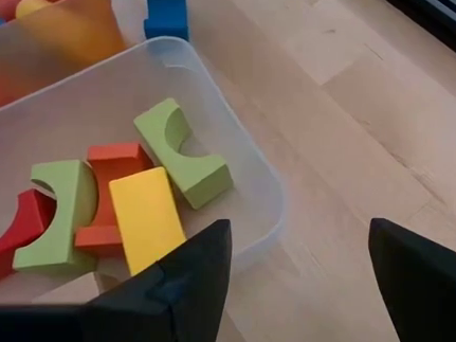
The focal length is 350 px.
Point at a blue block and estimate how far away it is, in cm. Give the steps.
Location: (166, 23)
Edges: (148, 16), (186, 16)
Apparent size = 186 - 148 = 38 px
Physical size ≈ 2.8 cm
Distance = focal length × physical size / apparent size = 350 × 2.8 / 38 = 25.8 cm
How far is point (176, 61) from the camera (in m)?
0.26
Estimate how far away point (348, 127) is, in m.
0.24
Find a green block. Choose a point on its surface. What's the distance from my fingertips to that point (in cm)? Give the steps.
Where the fingertips would meet: pixel (304, 243), depth ≈ 10.9 cm
Green block: pixel (199, 173), depth ≈ 19.7 cm
Ahead = object depth - fingertip depth = 19.7 - 10.9 = 8.8 cm
Right of the fingertips ≈ -5.1 cm
Down from the fingertips ≈ -2.5 cm
Distance = √(ahead² + right² + down²) = √(8.8² + (-5.1)² + (-2.5)²) = 10.5 cm
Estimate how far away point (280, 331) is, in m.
0.19
